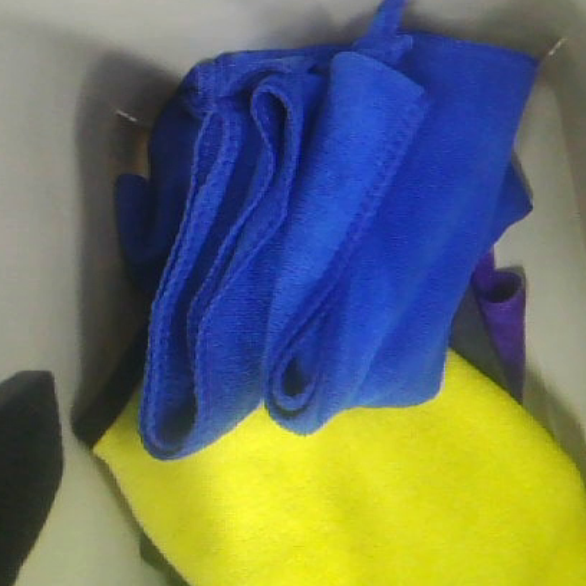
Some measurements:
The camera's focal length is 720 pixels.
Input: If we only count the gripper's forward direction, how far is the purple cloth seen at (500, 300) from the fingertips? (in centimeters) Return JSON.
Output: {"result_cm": 21.1}
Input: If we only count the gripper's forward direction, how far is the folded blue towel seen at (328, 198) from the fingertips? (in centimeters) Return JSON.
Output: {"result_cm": 14.1}
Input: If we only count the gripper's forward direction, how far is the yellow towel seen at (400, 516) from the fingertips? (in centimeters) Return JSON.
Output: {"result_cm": 13.7}
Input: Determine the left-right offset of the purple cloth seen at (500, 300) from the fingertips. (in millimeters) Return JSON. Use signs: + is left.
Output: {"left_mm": -88}
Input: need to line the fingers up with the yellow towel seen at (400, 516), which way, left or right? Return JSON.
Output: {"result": "right"}
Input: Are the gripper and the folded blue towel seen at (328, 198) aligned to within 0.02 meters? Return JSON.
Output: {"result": true}
